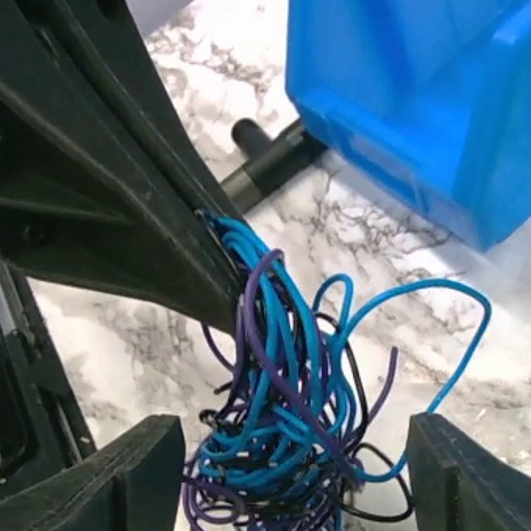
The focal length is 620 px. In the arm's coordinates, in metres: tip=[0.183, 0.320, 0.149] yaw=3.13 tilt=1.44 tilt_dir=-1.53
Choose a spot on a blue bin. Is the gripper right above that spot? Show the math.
Blue bin: pixel (500, 117)
Where the gripper would land: (294, 429)
Offset right in the image ≈ 0.066 m
Offset up in the image ≈ 0.139 m
Image right, in the arm's axes = (cos(yaw), sin(yaw)) = (cos(3.13), sin(3.13)) = (-1.000, 0.012)
Image up, in the arm's axes = (-sin(yaw), cos(yaw)) = (-0.012, -1.000)
Move = offset right × image right + offset up × image up = 0.066 × (-1.000, 0.012) + 0.139 × (-0.012, -1.000) = (-0.068, -0.138) m
New position = tip + move = (0.183, 0.320) + (-0.068, -0.138) = (0.115, 0.182) m
Distance to move = √((-0.068)² + (-0.138)²) = 0.154 m
Lined up (within 0.02 m)? 0.154 ≥ 0.02, so no
